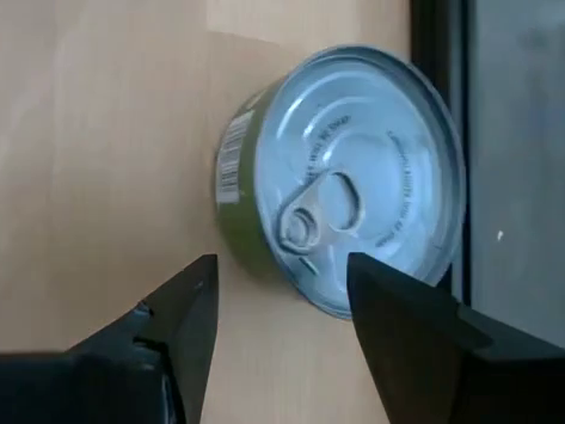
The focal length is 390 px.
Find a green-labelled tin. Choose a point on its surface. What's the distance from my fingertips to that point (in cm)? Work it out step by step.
Where the fingertips would meet: at (277, 274), depth ~ 10.9 cm
Green-labelled tin: at (341, 171), depth ~ 12.3 cm
Forward = object depth - fingertip depth = 12.3 - 10.9 = 1.4 cm
Right of the fingertips ~ 2.2 cm
Down from the fingertips ~ -3.0 cm
Total distance = sqrt(forward**2 + right**2 + down**2) = sqrt(1.4**2 + 2.2**2 + (-3.0)**2) = 4.0 cm
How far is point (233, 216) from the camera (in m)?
0.125
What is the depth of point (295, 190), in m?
0.116
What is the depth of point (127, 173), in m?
0.124
